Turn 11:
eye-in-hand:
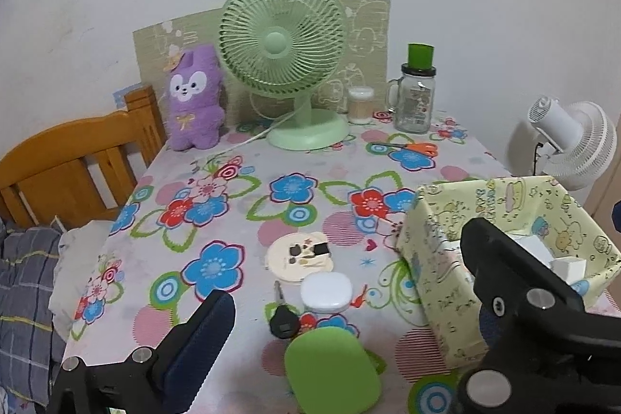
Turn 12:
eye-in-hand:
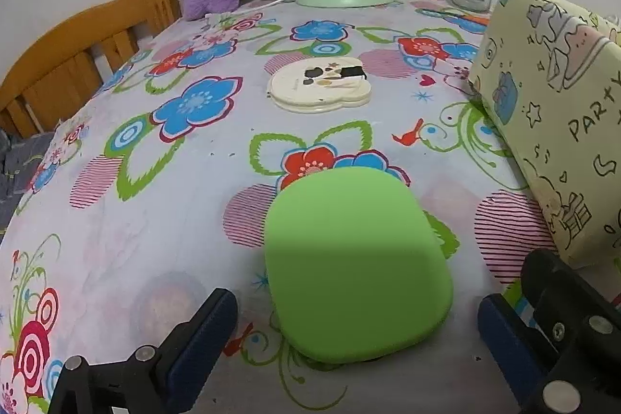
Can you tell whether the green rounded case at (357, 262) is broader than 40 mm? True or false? True.
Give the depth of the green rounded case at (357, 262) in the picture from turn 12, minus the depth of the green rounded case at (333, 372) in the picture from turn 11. -111 mm.
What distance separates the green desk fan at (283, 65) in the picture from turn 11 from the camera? 406 mm.
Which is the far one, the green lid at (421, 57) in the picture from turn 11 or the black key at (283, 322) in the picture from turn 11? The green lid.
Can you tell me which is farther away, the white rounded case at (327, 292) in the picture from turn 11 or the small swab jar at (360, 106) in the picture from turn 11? The small swab jar.
